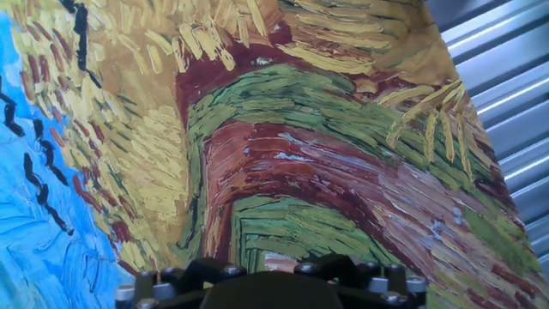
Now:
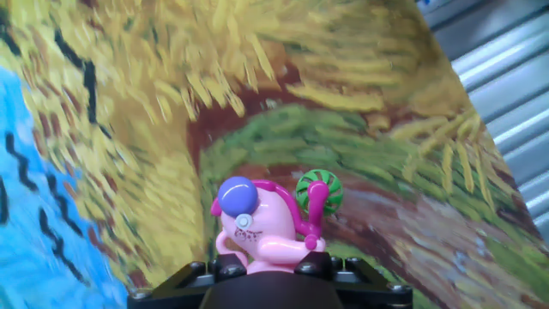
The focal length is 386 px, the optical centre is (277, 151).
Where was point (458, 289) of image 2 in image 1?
[433, 256]
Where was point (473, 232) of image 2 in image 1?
[450, 201]
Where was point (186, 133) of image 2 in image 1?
[175, 86]
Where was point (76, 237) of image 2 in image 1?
[61, 185]
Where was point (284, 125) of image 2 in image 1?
[273, 85]
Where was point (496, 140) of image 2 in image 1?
[479, 113]
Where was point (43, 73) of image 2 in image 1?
[34, 15]
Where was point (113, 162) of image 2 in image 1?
[101, 111]
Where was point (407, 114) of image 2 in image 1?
[394, 81]
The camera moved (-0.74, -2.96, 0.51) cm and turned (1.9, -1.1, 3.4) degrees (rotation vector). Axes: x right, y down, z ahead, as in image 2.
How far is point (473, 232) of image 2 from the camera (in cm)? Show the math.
Same point in image 1: (450, 201)
Lens distortion: small
Without the rotation = (450, 201) rotated by (-1.9, 1.1, -3.4) degrees = (463, 204)
Disparity in y = 204 - 232 = -28 px
Pixels from centre = 204 - 151 = 53 px
Depth = (focal length · move down - pixels from centre · move ahead) / disparity = (386 · (-2.96) - 53 · 0.51) / (-28) = (-1142.56 - 27.03) / (-28) = -1169.59 / (-28) = 41.8 cm
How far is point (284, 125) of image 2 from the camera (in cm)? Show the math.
Same point in image 1: (273, 85)
Lens distortion: small
Without the rotation = (273, 85) rotated by (-1.9, 1.1, -3.4) degrees = (277, 98)
Disparity in y = 98 - 125 = -27 px
Pixels from centre = 98 - 151 = -53 px
Depth = (focal length · move down - pixels from centre · move ahead) / disparity = (386 · (-2.96) - (-53) · 0.51) / (-27) = (-1142.56 - (-27.03)) / (-27) = -1115.53 / (-27) = 41.3 cm
